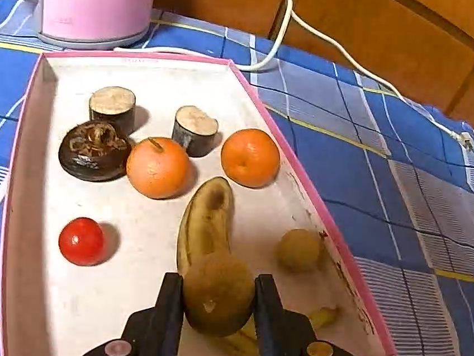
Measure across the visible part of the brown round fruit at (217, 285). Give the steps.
True span ≈ 2.9 cm
Opposite edges: (214, 252), (222, 336)
Apparent span = sqrt((222 - 214)^2 + (336 - 252)^2) = 84 px
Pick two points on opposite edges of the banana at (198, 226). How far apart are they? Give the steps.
True span ≈ 2.7 cm
Opposite edges: (180, 225), (229, 228)
Apparent span = sqrt((229 - 180)^2 + (228 - 225)^2) = 49 px
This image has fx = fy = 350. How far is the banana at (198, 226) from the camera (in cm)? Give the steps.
Distance = focal length * true span / apparent span = 350 * 2.7 / 49 = 19.3 cm
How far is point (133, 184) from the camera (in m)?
0.209
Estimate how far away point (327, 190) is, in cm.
28.8
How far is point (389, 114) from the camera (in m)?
0.450
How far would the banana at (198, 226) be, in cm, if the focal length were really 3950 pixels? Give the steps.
Distance = focal length * true span / apparent span = 3950 * 2.7 / 49 = 217.7 cm
